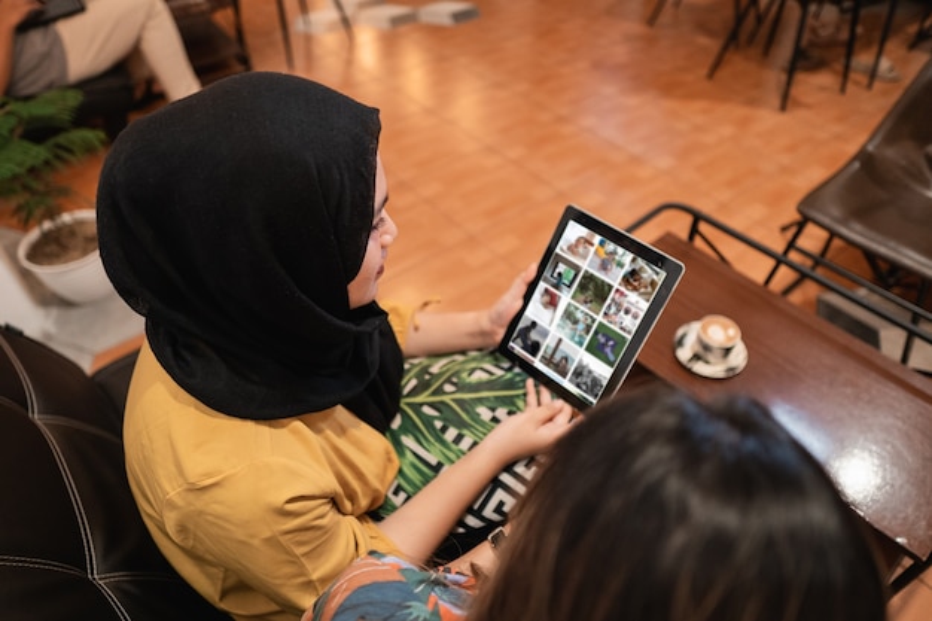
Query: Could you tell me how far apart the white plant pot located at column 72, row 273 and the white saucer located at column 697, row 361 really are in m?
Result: 1.417
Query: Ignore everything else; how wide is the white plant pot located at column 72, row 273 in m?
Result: 0.240
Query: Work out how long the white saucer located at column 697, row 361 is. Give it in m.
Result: 0.118
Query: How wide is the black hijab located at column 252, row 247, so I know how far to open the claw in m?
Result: 0.271
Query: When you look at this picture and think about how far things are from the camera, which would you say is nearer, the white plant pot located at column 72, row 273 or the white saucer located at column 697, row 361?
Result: white saucer
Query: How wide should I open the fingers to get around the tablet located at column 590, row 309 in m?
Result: 0.181
